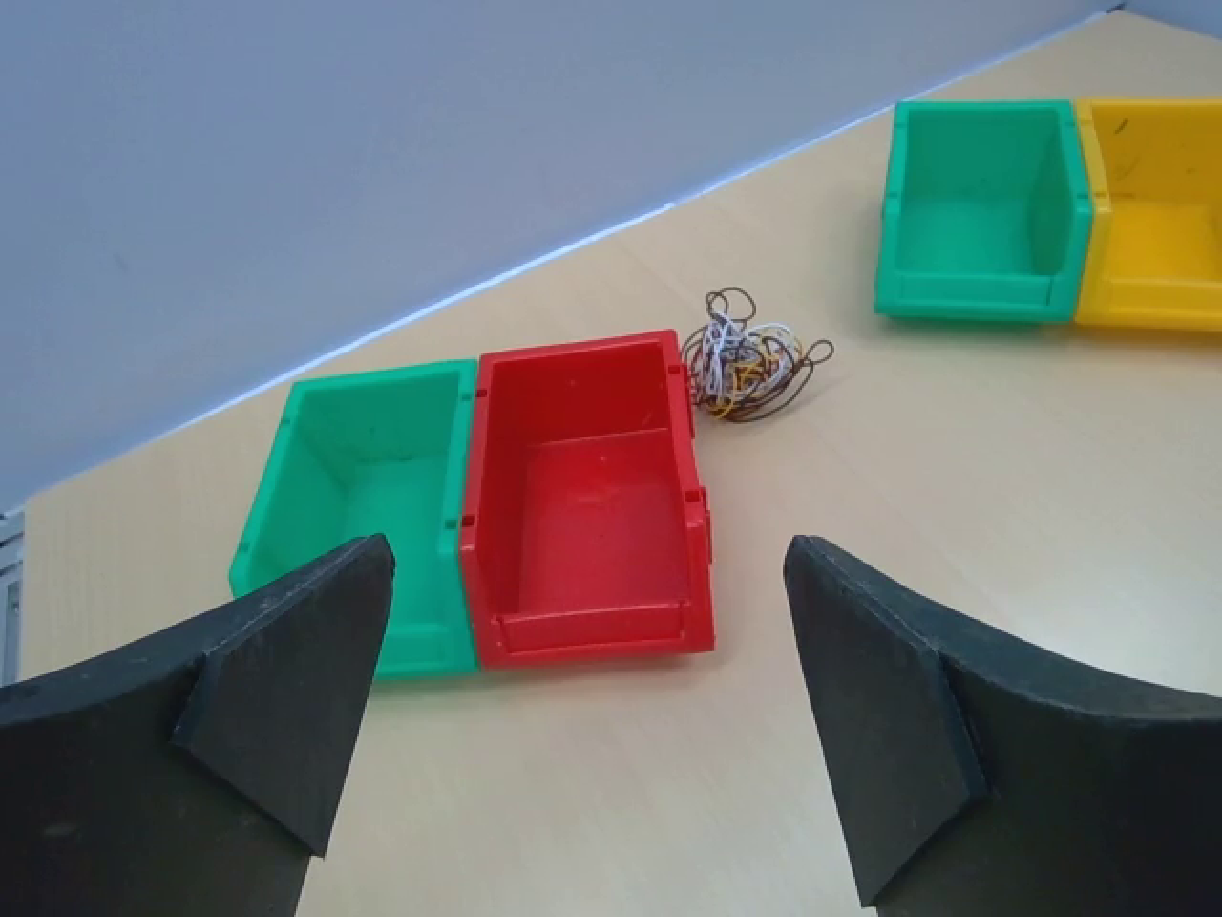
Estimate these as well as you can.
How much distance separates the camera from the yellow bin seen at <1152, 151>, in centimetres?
Approximately 53.2cm
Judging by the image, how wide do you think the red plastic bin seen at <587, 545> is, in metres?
Approximately 0.120m
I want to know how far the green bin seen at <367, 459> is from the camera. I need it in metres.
Approximately 0.503m
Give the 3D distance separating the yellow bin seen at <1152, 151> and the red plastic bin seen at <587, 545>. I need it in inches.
Approximately 19.5in
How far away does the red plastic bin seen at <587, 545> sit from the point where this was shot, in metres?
Approximately 0.445m
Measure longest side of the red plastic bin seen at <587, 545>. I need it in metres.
Approximately 0.181m
